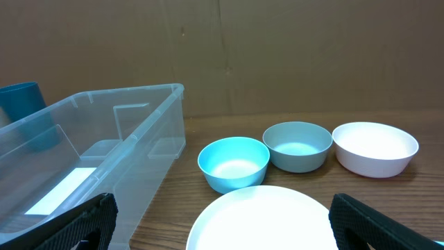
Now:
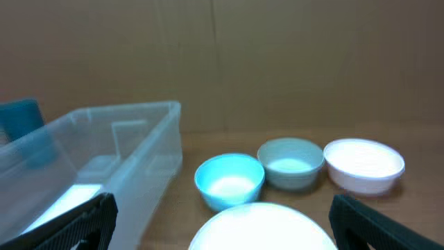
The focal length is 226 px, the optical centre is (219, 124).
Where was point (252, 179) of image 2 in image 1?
[257, 162]
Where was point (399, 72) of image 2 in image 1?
[416, 51]
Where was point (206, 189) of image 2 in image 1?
[210, 171]
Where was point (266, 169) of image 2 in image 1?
[271, 152]
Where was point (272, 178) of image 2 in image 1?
[278, 161]
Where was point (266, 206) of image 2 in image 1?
[271, 190]
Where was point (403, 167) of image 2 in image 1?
[417, 151]
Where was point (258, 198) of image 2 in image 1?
[263, 181]
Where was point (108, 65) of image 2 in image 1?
[109, 47]
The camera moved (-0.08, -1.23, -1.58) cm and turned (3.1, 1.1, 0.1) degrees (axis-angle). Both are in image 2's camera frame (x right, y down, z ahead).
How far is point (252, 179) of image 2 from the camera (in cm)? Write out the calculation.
Match in image 1: (257, 162)
Lens distortion: small
Corrected for the turn = (257, 162) rotated by (-3.1, -1.1, -0.1) degrees = (253, 175)
Disparity in y = 175 - 179 = -4 px, too small to triangulate
Depth ≈ 43.1 cm
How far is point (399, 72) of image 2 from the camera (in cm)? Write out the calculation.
Match in image 1: (416, 51)
Lens distortion: small
Corrected for the turn = (416, 51) rotated by (-3.1, -1.1, -0.1) degrees = (405, 65)
Disparity in y = 65 - 72 = -7 px, too small to triangulate
Depth ≈ 52.5 cm
